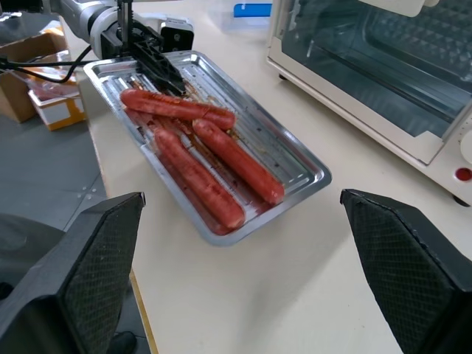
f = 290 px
1. Determine the physical width of the sausage seen at (x=220, y=143). Answer in centimetres. Digits only.
1.7
2. Depth of the tray seen at (x=271, y=144) from the viewer in centimetres? Digits only.
26.5
3. Distance between the tray seen at (x=271, y=144) and the sausage seen at (x=220, y=143) please
Answer in centimetres. Digits only.
5.5
4. What is the depth value of the sausage seen at (x=220, y=143) in centimetres? Digits only.
23.4
